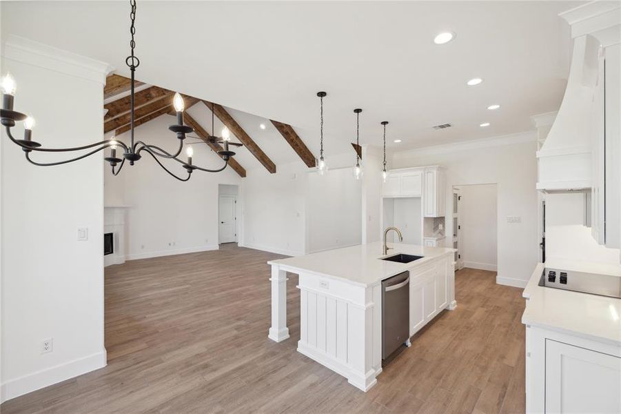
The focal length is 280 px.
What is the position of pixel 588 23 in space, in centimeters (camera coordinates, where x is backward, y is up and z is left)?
(-165, 110, -167)

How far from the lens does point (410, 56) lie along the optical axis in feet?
7.93

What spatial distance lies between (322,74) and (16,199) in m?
2.79

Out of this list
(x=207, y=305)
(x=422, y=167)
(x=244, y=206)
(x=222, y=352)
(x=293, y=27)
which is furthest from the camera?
(x=244, y=206)

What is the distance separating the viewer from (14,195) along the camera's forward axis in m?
2.13

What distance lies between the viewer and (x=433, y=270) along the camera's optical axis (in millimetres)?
3377

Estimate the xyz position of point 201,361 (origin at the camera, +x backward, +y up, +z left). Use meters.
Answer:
(-2.65, -1.49, 1.05)

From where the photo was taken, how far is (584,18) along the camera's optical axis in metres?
1.68

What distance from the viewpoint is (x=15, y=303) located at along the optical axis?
2.13m

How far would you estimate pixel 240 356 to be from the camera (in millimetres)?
2740

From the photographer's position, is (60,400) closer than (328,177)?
Yes

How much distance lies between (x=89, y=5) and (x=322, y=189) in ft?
22.5

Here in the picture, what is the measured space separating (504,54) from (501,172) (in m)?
3.57

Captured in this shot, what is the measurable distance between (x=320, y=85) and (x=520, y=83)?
2.15 m

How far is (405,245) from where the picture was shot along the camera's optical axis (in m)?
4.16

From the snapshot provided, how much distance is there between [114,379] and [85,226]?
1.35 meters

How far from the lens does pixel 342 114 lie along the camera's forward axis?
4.11 m

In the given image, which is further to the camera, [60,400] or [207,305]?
[207,305]

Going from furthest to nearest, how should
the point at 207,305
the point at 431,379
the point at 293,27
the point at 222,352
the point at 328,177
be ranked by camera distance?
the point at 328,177
the point at 207,305
the point at 222,352
the point at 431,379
the point at 293,27

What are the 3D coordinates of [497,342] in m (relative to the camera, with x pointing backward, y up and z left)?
(-3.01, -1.48, -2.05)

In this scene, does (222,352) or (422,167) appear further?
(422,167)

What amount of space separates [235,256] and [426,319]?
598 centimetres

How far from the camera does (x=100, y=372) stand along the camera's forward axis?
2469 mm
